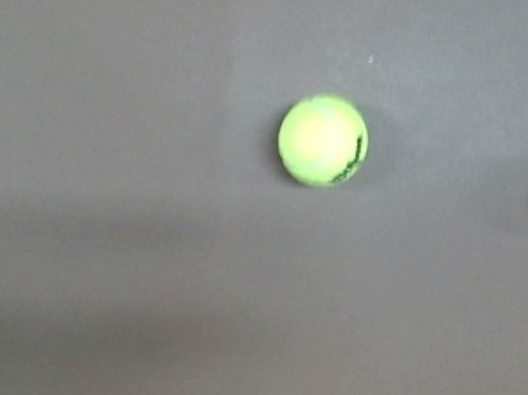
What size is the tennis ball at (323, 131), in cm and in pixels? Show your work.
Actual span ≈ 6.7 cm
Endpoints: (323, 96), (323, 185)
Apparent span = 185 - 96 = 89 px
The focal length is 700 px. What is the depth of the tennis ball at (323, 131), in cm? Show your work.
Distance from the camera = focal length · actual span / apparent span = 700 · 6.7 / 89 = 52.7 cm
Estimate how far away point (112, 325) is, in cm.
57.1
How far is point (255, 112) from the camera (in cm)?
55.6
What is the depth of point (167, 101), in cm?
55.0
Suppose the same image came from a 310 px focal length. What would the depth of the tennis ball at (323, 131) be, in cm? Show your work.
Distance from the camera = focal length · actual span / apparent span = 310 · 6.7 / 89 = 23.3 cm
